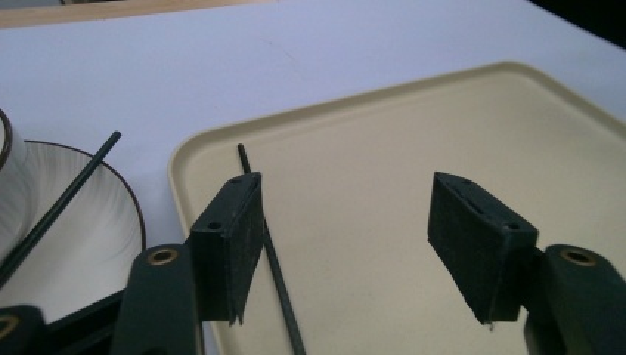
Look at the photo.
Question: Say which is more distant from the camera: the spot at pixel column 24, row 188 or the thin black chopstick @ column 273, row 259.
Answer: The thin black chopstick @ column 273, row 259

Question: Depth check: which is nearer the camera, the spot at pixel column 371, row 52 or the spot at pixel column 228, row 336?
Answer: The spot at pixel column 228, row 336

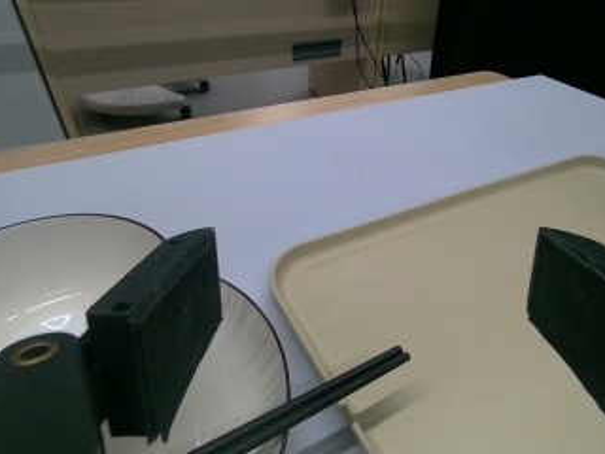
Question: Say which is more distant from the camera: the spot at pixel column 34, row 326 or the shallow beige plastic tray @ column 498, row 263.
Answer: The shallow beige plastic tray @ column 498, row 263

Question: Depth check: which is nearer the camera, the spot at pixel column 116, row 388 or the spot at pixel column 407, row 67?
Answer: The spot at pixel column 116, row 388

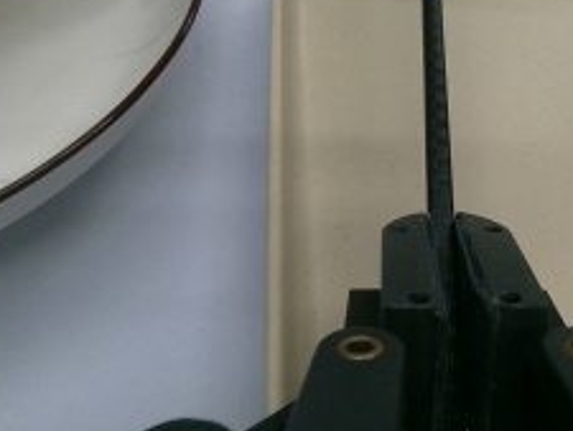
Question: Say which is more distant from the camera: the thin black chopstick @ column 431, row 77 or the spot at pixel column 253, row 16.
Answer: The spot at pixel column 253, row 16

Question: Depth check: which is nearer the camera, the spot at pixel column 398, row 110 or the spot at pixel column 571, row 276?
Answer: The spot at pixel column 571, row 276

